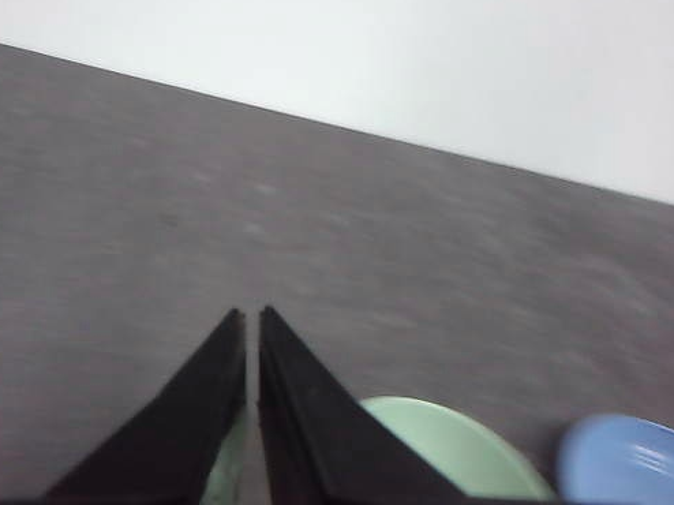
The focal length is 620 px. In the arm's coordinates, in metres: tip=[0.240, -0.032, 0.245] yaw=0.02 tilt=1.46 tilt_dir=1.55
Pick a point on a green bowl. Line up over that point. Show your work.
Green bowl: at (456, 444)
Going straight down, the gripper lands: below the image
Error right in the image ~ 0.172 m
Error up in the image ~ 0.154 m
Image right, in the arm's axes = (cos(yaw), sin(yaw)) = (cos(0.02), sin(0.02)) = (1.000, 0.020)
Image up, in the arm's axes = (-sin(yaw), cos(yaw)) = (-0.020, 1.000)
Move = error right * image right + error up * image up = 0.172 * (1.000, 0.020) + 0.154 * (-0.020, 1.000) = (0.169, 0.157) m
Goal = tip + move = (0.240, -0.032) + (0.169, 0.157) = (0.409, 0.125) m
Distance to move = sqrt(0.169**2 + 0.157**2) = 0.231 m
Lined up to begin with (within 0.02 m)? 0.231 >= 0.02, so no
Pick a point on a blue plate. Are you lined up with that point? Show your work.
Blue plate: at (617, 457)
Going straight down, the gripper lands: below the image
Error right in the image ~ 0.326 m
Error up in the image ~ 0.203 m
Image right, in the arm's axes = (cos(yaw), sin(yaw)) = (cos(0.02), sin(0.02)) = (1.000, 0.020)
Image up, in the arm's axes = (-sin(yaw), cos(yaw)) = (-0.020, 1.000)
Move = error right * image right + error up * image up = 0.326 * (1.000, 0.020) + 0.203 * (-0.020, 1.000) = (0.322, 0.210) m
Goal = tip + move = (0.240, -0.032) + (0.322, 0.210) = (0.562, 0.178) m
Distance to move = sqrt(0.322**2 + 0.210**2) = 0.384 m
Lined up (within 0.02 m)? 0.384 >= 0.02, so no
